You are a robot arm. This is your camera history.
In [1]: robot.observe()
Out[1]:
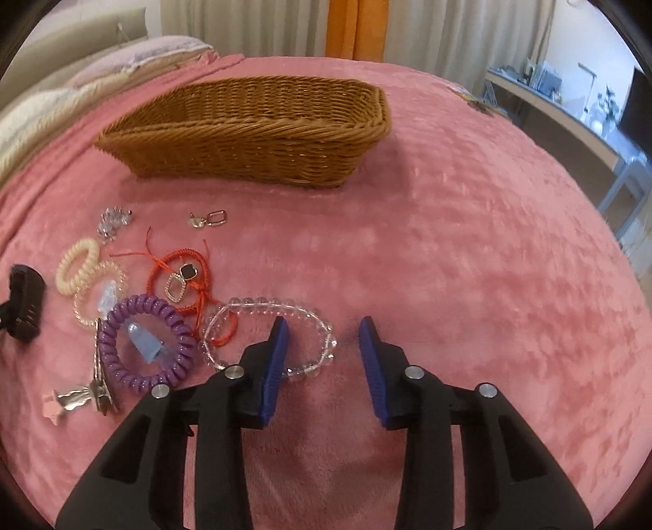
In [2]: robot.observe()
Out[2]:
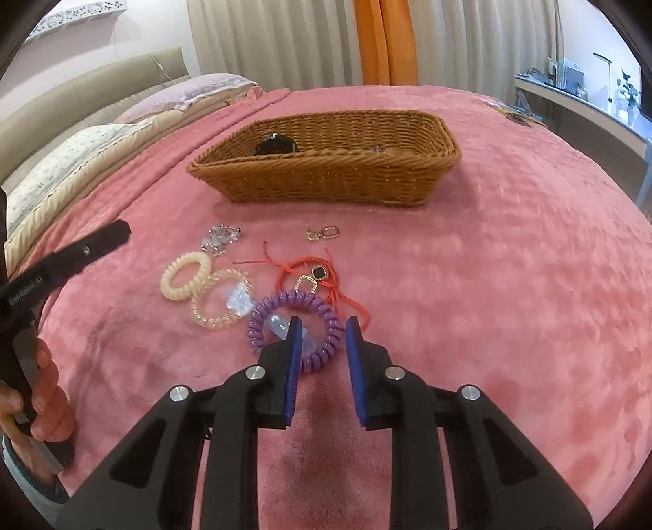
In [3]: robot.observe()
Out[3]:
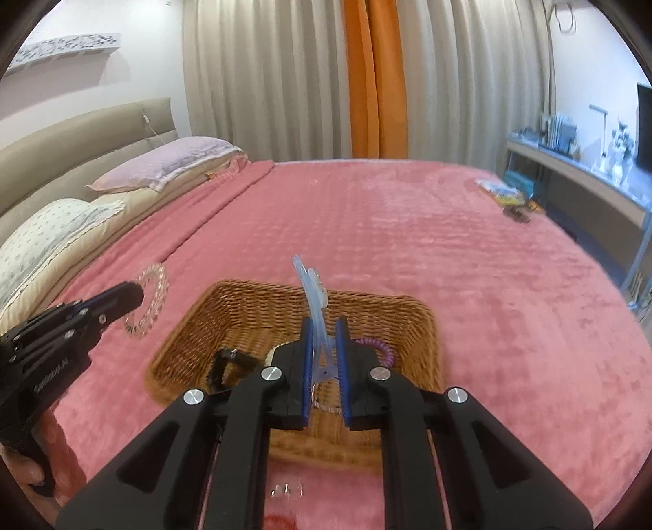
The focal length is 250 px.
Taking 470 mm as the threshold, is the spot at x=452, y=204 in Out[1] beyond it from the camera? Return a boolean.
False
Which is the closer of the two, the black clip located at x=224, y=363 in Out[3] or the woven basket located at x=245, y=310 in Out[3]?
black clip
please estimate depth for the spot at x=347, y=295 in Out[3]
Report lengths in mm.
289
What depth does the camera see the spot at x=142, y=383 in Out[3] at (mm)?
246
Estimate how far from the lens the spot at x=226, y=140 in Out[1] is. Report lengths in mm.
146
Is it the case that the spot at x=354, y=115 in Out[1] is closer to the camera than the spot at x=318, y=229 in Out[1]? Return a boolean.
False
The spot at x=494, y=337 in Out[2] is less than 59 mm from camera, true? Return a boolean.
False
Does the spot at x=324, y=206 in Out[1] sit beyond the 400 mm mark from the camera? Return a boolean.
False
